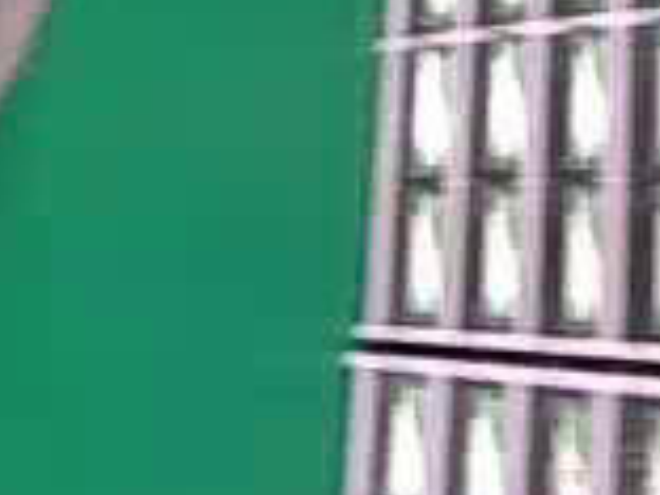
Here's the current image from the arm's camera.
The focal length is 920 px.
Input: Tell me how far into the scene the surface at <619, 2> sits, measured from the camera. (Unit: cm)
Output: Around 43.9 cm
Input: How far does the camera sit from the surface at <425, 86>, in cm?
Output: Around 49.1 cm
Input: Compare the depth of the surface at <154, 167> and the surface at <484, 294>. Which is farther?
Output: The surface at <484, 294>
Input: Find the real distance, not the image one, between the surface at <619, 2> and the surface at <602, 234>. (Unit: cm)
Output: Around 11.5 cm
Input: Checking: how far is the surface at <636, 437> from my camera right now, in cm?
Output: Around 40.8 cm
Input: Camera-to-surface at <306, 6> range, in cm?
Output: Around 45.6 cm
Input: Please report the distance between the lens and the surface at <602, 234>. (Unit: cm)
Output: Around 42.8 cm
